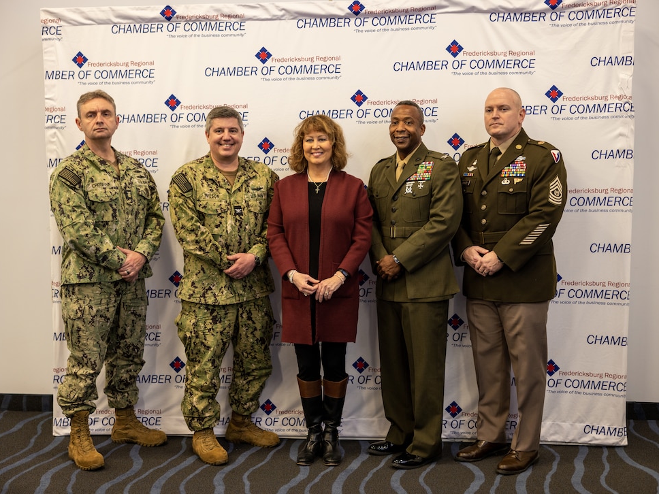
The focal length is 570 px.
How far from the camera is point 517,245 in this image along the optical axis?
2.75 meters

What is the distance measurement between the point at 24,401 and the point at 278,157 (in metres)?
2.32

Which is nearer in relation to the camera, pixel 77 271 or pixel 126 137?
pixel 77 271

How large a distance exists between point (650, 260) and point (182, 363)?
292cm

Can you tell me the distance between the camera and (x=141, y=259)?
2992 millimetres

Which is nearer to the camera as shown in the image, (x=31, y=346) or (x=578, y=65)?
(x=578, y=65)

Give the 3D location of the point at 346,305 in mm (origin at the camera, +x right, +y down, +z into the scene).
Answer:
(83, 290, 2864)

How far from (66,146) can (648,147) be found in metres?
3.49

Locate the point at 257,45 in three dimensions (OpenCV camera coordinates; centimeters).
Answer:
(-42, -117, 336)

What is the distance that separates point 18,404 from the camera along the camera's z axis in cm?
380

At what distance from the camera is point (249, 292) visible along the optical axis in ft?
9.91

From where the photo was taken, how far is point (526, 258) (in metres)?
2.76

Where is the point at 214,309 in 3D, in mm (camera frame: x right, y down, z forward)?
(-598, 323, 2992)

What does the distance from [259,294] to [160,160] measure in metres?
1.07

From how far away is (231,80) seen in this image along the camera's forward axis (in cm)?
337

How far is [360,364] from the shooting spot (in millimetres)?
3394

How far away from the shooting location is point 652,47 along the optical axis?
339cm

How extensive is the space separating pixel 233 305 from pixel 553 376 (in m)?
1.87

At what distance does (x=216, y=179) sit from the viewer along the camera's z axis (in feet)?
9.85

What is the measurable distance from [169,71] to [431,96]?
60.5 inches
